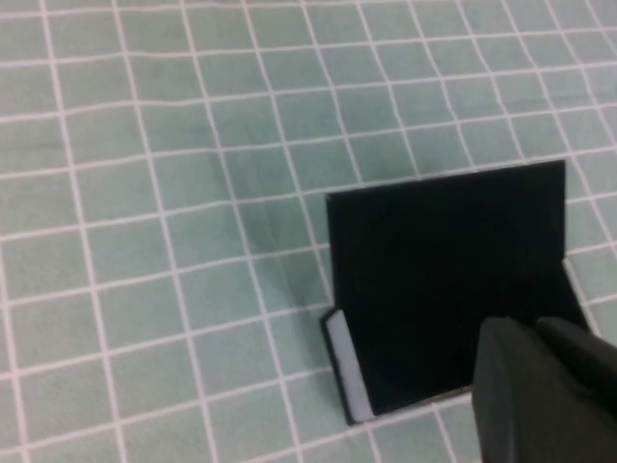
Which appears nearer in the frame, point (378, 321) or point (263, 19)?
point (378, 321)

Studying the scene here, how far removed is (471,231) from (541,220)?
52mm

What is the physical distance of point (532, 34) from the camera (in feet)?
1.685

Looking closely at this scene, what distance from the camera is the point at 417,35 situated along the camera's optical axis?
480 millimetres

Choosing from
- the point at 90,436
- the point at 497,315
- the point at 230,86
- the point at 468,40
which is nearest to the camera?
the point at 90,436

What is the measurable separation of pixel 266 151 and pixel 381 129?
0.092 meters

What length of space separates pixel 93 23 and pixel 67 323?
21.2cm

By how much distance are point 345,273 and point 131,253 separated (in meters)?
0.132

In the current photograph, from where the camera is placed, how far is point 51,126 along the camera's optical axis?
37.4cm

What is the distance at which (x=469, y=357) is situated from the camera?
1.154 ft

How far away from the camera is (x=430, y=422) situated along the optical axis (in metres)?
0.364

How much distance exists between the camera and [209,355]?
34.6 cm

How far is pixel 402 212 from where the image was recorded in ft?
1.115

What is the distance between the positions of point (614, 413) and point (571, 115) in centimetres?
47.0

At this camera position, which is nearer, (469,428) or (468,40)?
(469,428)

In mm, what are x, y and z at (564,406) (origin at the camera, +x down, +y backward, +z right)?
(22, -77, 34)

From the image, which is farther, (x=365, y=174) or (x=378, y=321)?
(x=365, y=174)

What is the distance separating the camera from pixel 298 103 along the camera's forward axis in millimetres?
427

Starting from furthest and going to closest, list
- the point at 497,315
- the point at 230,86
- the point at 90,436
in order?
the point at 230,86 → the point at 497,315 → the point at 90,436

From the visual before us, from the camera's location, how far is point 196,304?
35.5 centimetres

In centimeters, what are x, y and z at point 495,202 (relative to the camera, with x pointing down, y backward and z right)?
(-2.3, -36.1, 11.7)

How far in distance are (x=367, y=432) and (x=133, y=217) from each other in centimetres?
19.5

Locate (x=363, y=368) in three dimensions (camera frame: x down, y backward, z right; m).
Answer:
(0.074, -0.334, 0.034)
